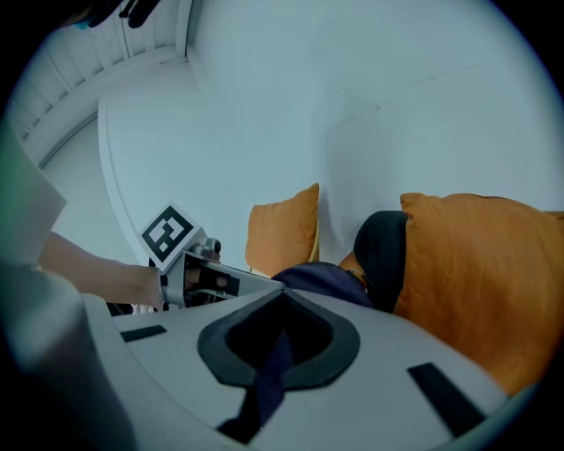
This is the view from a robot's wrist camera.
The camera is separated from the spot at (x=210, y=151) by 33.9 in.
Along the camera's viewing axis, the spot at (x=204, y=194) is 34.5 in out.
The camera sees the spot at (x=333, y=139) at a depth of 14.0 in.
The range from the camera to the spot at (x=256, y=215) is 28.3 in.
Of the spot at (x=295, y=138) and the spot at (x=380, y=240), the one in front from the camera's view is the spot at (x=380, y=240).
The depth of the spot at (x=306, y=201) is 17.6 in.
The distance separating the spot at (x=204, y=194) and the spot at (x=380, y=240) is roughly 41.0 in.
